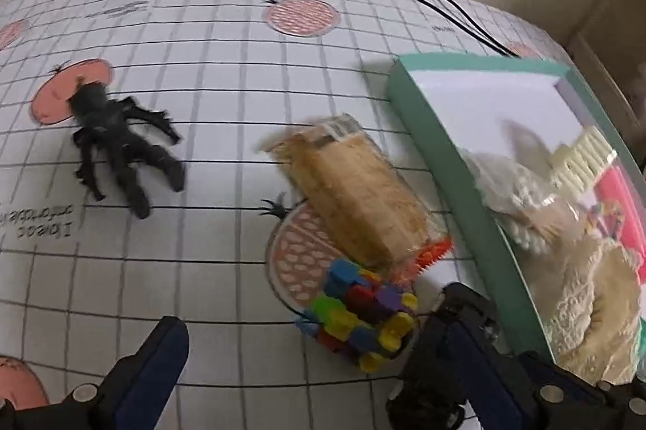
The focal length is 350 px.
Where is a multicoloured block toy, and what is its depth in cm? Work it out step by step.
Location: (362, 316)
Opposite edges: (322, 291), (406, 343)
Size in the image = √((406 − 322)² + (343 − 291)²) = 99 px
True size ≈ 3.9 cm
Depth = focal length × true size ÷ size in the image = 350 × 3.9 ÷ 99 = 13.8 cm
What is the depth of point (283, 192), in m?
0.184
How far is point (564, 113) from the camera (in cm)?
27.0
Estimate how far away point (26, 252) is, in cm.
14.3
